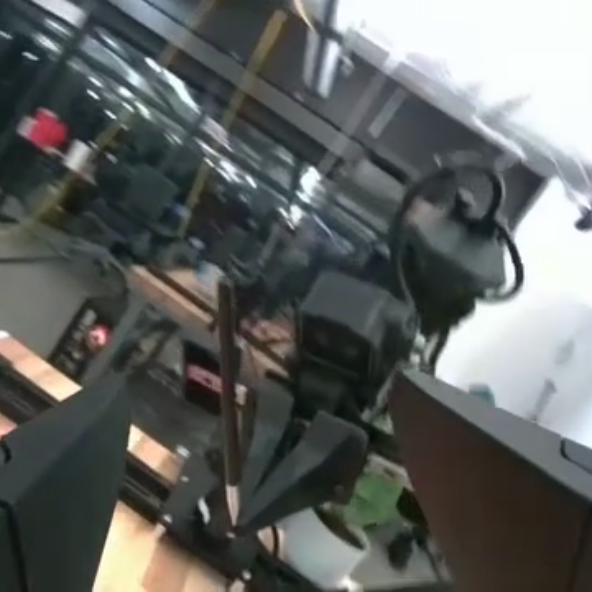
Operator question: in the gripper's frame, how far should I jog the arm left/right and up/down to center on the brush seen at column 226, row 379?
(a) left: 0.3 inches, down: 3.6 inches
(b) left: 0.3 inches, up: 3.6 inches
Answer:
(a)
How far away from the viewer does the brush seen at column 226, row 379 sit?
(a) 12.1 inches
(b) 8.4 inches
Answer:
(a)
